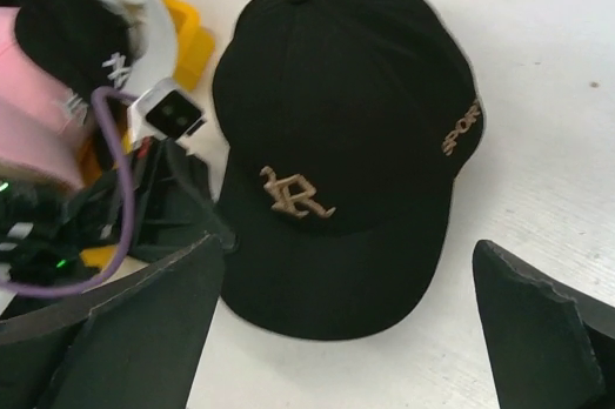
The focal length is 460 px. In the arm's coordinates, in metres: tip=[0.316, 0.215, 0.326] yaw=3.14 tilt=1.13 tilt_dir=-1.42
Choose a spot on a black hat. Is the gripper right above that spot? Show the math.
Black hat: pixel (348, 107)
Spot straight below the gripper: (463, 284)
Offset right in the image ~ -0.032 m
Offset up in the image ~ 0.088 m
Image right, in the arm's axes = (cos(yaw), sin(yaw)) = (cos(3.14), sin(3.14)) = (-1.000, 0.002)
Image up, in the arm's axes = (-sin(yaw), cos(yaw)) = (-0.002, -1.000)
Move = offset right * image right + offset up * image up = -0.032 * (-1.000, 0.002) + 0.088 * (-0.002, -1.000) = (0.032, -0.088) m
Target = tip + move = (0.316, 0.215) + (0.032, -0.088) = (0.348, 0.127) m
Distance to move = sqrt(0.032**2 + (-0.088)**2) = 0.094 m
Lined up (within 0.02 m)? 0.094 >= 0.02, so no
